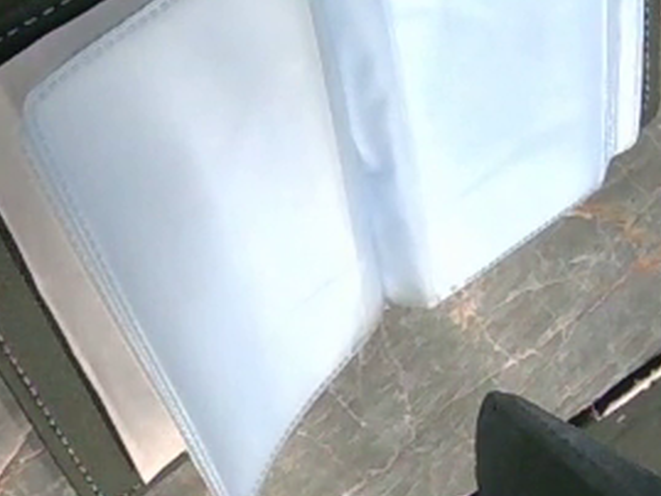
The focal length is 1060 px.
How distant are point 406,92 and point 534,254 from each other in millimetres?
87

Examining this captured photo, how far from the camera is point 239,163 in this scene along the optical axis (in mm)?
172

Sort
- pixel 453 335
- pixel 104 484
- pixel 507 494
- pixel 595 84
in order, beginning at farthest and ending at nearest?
pixel 453 335 > pixel 595 84 > pixel 104 484 > pixel 507 494

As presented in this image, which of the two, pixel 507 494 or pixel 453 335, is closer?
pixel 507 494

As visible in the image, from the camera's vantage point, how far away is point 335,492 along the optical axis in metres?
0.267

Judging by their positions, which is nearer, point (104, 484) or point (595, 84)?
point (104, 484)

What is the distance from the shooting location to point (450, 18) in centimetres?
19.2

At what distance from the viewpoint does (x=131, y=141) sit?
157 mm

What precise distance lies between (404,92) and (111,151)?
0.061 meters

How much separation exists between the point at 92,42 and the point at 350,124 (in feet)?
0.191

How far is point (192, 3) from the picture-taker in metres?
0.154

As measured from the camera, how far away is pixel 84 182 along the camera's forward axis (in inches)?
6.16

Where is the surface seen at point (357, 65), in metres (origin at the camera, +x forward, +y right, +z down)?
(0.188, 0.004, -0.032)

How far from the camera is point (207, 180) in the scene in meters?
0.169

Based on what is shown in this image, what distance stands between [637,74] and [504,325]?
2.80 inches

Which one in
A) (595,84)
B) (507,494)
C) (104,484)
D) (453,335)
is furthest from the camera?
(453,335)

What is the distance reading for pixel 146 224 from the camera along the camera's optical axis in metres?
0.167

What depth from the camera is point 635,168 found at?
0.276 meters

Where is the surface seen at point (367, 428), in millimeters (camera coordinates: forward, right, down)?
(262, 8, 44)

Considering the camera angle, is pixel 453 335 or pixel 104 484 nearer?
pixel 104 484

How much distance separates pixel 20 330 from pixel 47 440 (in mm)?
28

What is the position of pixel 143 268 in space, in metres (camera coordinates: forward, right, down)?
(0.170, -0.031, 0.003)
